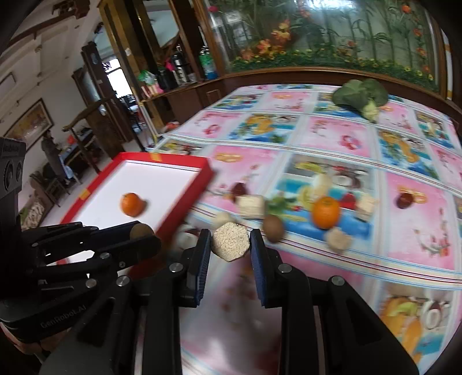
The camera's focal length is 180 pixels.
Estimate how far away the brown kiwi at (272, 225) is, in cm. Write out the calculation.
True span ≈ 2.8 cm
Edges: (266, 214), (280, 241)
Apparent span = √((280 − 266)² + (241 − 214)²) = 30 px
Depth = focal length × true span / apparent span = 180 × 2.8 / 30 = 16.8 cm
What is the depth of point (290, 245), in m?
0.155
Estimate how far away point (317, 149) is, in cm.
24.2
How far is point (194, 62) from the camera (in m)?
1.251
